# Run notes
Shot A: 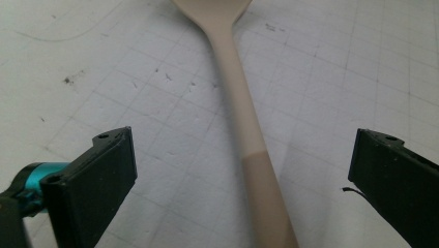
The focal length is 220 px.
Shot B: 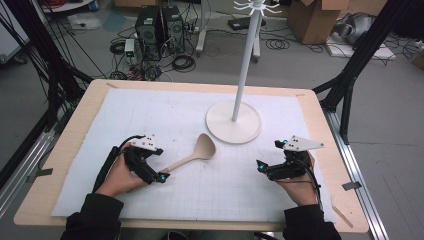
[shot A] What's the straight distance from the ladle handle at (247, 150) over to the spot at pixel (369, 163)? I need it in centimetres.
approx. 5.5 cm

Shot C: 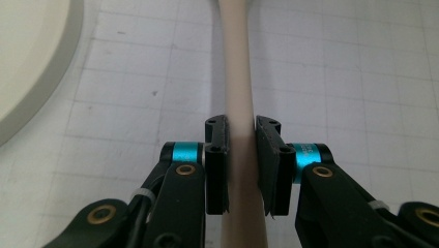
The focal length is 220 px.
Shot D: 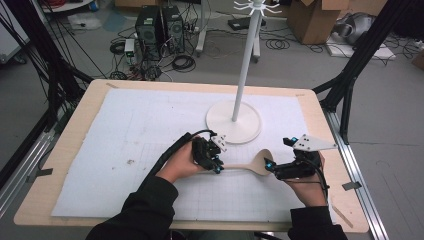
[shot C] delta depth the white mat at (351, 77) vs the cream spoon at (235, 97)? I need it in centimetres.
approx. 4.1 cm

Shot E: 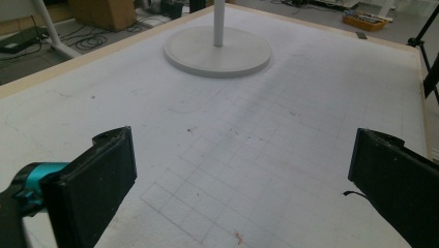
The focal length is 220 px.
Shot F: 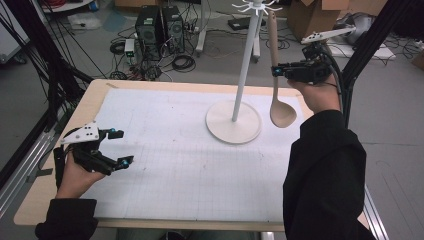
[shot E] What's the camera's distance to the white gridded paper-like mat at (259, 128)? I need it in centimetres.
approx. 28.9 cm

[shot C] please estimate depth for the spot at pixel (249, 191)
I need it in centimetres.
approx. 8.0 cm

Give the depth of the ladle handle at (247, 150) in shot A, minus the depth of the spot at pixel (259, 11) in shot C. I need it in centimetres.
-2.7 cm

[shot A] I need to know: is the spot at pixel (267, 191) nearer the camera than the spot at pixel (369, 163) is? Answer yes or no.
no

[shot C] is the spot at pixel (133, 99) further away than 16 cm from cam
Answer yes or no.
no

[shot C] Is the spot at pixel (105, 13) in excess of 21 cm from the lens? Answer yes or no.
no

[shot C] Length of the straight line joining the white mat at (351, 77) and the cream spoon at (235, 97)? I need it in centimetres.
approx. 8.7 cm

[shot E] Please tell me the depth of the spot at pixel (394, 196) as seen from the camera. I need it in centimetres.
approx. 6.9 cm

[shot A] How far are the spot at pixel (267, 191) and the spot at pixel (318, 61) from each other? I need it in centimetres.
approx. 11.1 cm

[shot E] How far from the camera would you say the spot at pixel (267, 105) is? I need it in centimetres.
approx. 33.1 cm

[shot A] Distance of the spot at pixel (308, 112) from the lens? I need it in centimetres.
approx. 14.3 cm

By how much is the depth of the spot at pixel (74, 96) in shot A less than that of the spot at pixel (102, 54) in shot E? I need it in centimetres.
29.7 cm

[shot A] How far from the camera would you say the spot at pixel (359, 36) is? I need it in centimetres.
approx. 18.8 cm

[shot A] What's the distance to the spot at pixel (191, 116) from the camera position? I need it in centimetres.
approx. 13.1 cm

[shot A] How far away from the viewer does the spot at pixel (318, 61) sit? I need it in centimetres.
approx. 16.7 cm

